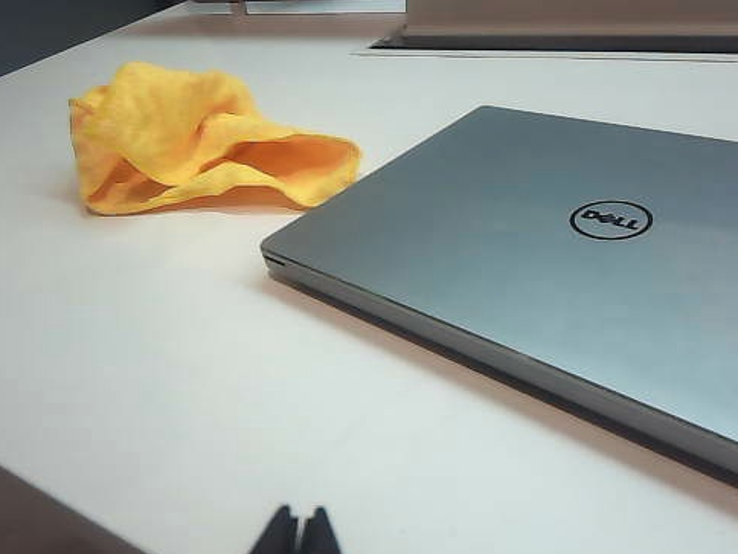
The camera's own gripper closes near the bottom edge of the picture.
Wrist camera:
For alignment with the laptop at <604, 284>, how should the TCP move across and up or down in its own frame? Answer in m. right by 0.113 m; down by 0.092 m
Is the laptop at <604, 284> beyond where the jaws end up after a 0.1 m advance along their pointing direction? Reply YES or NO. YES
